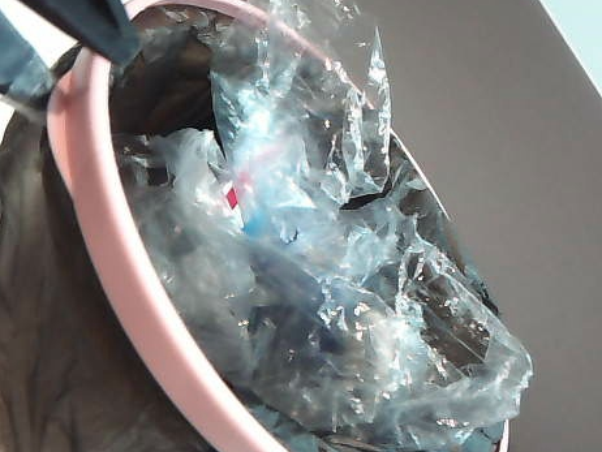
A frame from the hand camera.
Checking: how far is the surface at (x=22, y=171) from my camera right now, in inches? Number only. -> 7.8
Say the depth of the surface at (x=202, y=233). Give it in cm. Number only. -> 20.9
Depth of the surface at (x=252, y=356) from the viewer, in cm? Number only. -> 20.8
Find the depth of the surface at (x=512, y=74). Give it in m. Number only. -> 0.633
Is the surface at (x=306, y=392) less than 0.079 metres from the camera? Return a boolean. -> false
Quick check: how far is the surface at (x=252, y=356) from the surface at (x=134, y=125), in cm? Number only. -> 12.4
